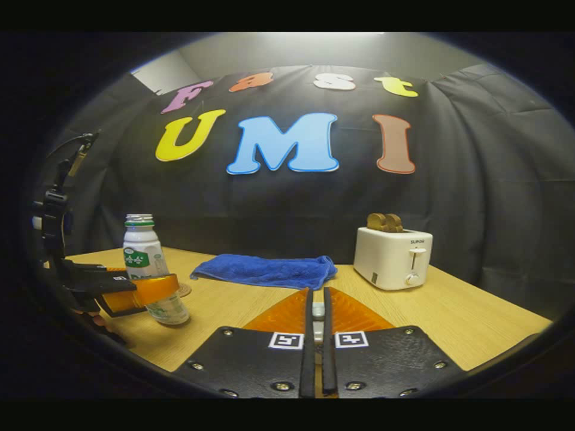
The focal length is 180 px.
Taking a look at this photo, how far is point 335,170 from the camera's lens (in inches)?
22.52

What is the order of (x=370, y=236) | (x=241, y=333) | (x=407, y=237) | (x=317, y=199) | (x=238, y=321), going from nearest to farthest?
(x=241, y=333) < (x=238, y=321) < (x=407, y=237) < (x=370, y=236) < (x=317, y=199)

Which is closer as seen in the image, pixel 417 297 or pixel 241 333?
pixel 241 333

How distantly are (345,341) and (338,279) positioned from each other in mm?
462

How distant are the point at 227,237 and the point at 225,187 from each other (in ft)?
0.688

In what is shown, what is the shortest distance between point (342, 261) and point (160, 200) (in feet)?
2.746

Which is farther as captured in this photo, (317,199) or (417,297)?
(317,199)

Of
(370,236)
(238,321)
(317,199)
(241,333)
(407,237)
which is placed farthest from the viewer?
(317,199)

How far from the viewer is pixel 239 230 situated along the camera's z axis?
2.091ft

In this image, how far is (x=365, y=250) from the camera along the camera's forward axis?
46.4cm

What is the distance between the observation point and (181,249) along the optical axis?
2.317 feet

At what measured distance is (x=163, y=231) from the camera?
2.266ft

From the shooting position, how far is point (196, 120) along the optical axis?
61.6 centimetres

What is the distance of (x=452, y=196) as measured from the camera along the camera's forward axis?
17.66 inches

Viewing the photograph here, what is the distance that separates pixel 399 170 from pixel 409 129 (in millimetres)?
243

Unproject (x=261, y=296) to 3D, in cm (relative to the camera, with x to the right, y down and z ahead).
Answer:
(-6.3, 20.3, 36.5)

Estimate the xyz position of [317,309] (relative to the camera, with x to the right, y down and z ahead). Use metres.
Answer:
(0.018, 0.069, 0.101)

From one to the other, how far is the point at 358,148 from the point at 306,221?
347 mm

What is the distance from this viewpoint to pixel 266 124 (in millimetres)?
587

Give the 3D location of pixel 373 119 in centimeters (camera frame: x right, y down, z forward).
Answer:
(31.5, -43.7, 54.0)

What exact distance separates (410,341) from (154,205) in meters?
0.931

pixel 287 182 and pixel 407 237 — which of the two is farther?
pixel 287 182

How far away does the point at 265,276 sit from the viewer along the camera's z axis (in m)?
0.452
